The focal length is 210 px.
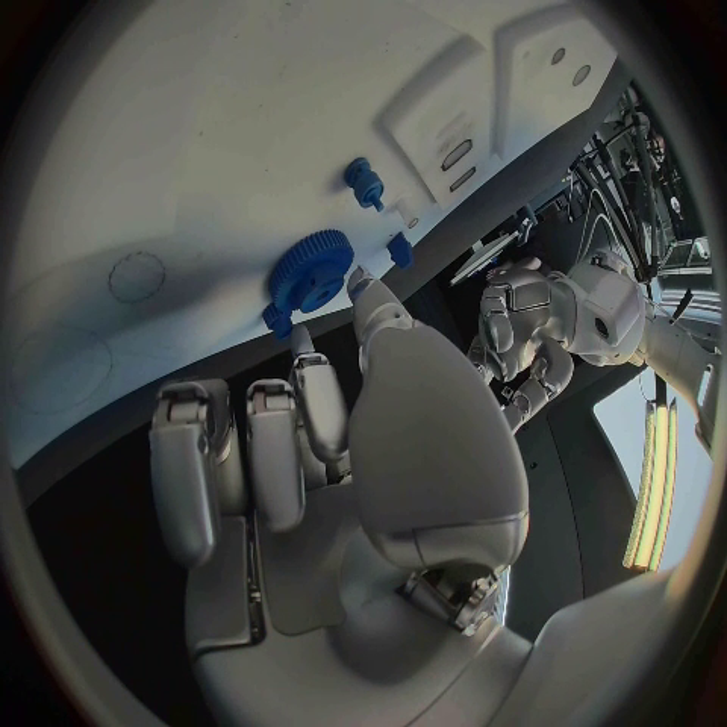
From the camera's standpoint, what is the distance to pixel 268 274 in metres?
0.113

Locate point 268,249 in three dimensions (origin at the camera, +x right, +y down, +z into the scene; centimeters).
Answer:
(-4.6, -4.8, 9.4)

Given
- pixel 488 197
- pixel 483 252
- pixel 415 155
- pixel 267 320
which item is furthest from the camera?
pixel 483 252

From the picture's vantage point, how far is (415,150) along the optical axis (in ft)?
0.257

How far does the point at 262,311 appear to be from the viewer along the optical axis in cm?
14.5

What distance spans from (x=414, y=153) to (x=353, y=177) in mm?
34

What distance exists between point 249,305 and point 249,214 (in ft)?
0.219

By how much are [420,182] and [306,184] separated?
88mm

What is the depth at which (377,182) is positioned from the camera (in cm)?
8.1

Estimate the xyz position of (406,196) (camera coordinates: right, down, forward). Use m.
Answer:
(0.035, -0.097, 0.126)

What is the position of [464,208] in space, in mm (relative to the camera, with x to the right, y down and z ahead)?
(135, -159, 211)

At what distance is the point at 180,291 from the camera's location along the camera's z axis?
7.1cm

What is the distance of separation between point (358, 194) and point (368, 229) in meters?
0.061

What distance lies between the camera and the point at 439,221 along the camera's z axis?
212 mm

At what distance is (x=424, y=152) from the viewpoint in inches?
3.21

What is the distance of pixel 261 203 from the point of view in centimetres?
6.7

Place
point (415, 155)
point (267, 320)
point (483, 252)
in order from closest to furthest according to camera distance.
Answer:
point (415, 155)
point (267, 320)
point (483, 252)

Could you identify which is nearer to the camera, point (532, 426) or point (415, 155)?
point (415, 155)

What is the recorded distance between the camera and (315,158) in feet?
0.211

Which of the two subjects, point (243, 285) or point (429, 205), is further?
point (429, 205)

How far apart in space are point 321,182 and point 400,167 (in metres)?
0.051

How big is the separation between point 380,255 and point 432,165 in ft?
0.340
